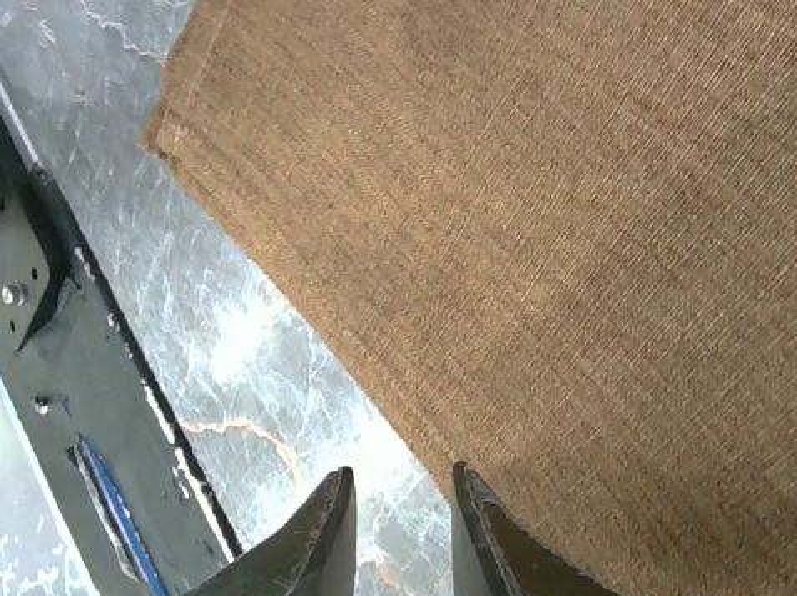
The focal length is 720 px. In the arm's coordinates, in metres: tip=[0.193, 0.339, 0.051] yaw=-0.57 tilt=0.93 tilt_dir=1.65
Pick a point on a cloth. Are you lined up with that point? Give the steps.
Cloth: at (692, 246)
Where the gripper would land if lowered straight down: (510, 444)
Offset right in the picture ≈ 0.042 m
Offset up in the picture ≈ 0.049 m
Picture right, in the arm's axes = (cos(yaw), sin(yaw)) = (cos(-0.57), sin(-0.57)) = (0.842, -0.540)
Picture up, in the arm's axes = (-sin(yaw), cos(yaw)) = (0.540, 0.842)
Move = offset right × picture right + offset up × picture up = 0.042 × (0.842, -0.540) + 0.049 × (0.540, 0.842) = (0.062, 0.019) m
New position = tip + move = (0.193, 0.339) + (0.062, 0.019) = (0.255, 0.358) m
Distance to move = √(0.062² + 0.019²) = 0.065 m
Lined up (within 0.02 m)? 0.065 ≥ 0.02, so no
